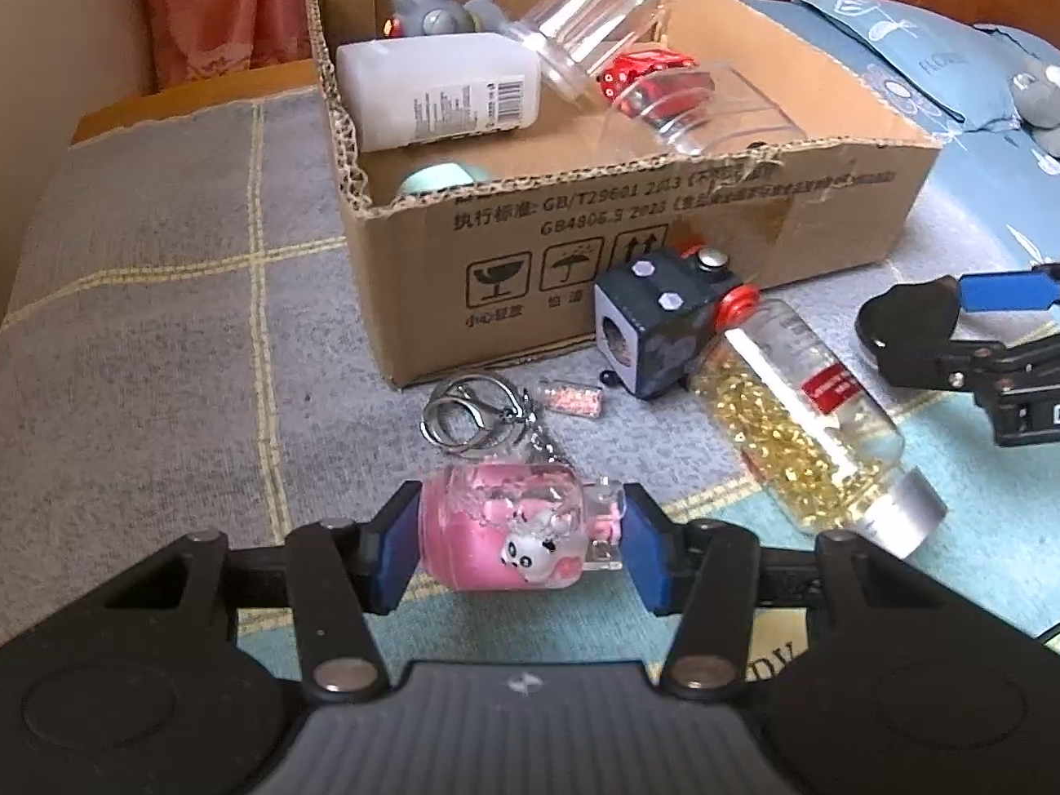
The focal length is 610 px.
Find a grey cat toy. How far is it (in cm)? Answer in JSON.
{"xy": [419, 11], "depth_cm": 27.8}
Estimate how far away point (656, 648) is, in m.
0.158
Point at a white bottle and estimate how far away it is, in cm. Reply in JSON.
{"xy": [419, 88], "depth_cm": 23.8}
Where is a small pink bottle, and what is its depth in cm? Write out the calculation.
Pixel: (497, 526)
Endpoints: (519, 463), (521, 589)
Span in pixels = sqrt((521 - 519)^2 + (589 - 463)^2) = 126 px
True span ≈ 2.9 cm
Depth = focal length * true span / span in pixels = 610 * 2.9 / 126 = 14.0 cm
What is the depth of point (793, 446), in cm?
17.7
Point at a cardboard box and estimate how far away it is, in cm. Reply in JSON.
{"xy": [465, 277], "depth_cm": 17.4}
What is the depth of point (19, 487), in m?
0.154
